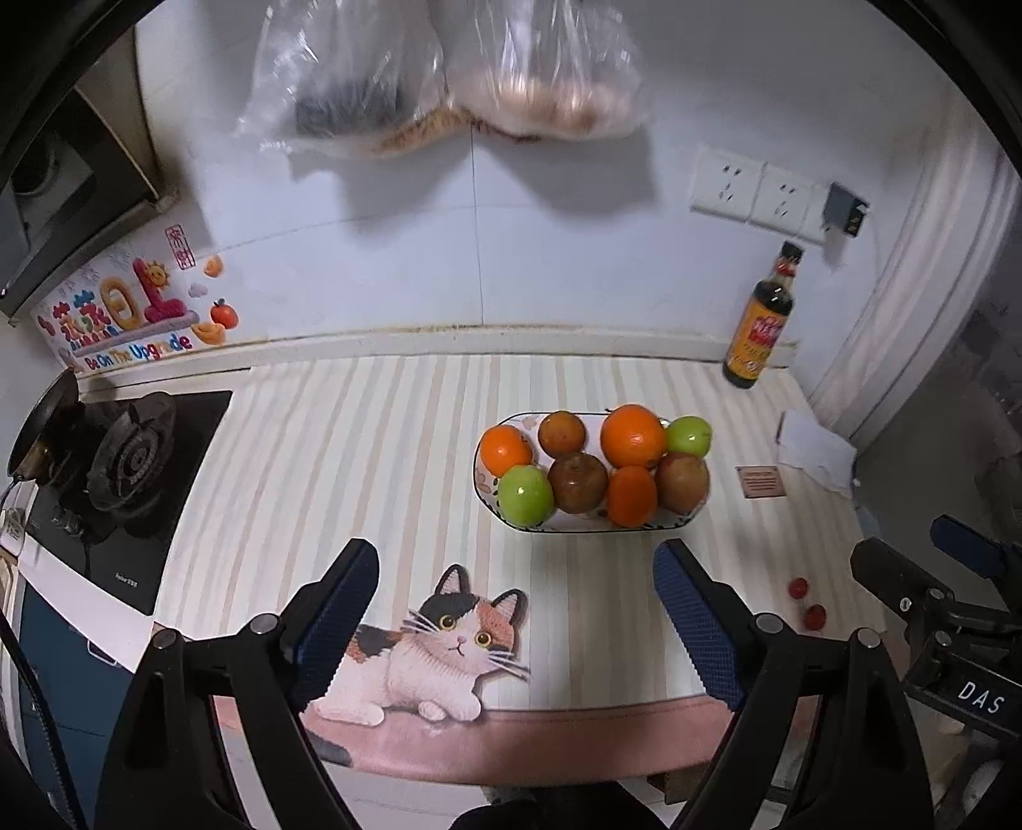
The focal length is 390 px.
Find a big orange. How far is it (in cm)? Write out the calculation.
Location: (633, 438)
Opposite edges: (600, 434), (665, 437)
Apparent size = sqrt((665 - 600)^2 + (437 - 434)^2) = 65 px
Physical size: about 7.1 cm
Distance from the camera = focal length * physical size / apparent size = 390 * 7.1 / 65 = 42.6 cm
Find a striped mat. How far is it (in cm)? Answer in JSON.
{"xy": [358, 460], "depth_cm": 46.2}
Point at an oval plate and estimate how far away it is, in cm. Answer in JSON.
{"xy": [505, 518], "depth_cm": 37.9}
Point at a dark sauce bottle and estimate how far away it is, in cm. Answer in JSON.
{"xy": [761, 329], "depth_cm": 45.3}
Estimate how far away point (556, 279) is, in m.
0.488
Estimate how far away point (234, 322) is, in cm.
51.5
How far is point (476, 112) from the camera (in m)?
0.261
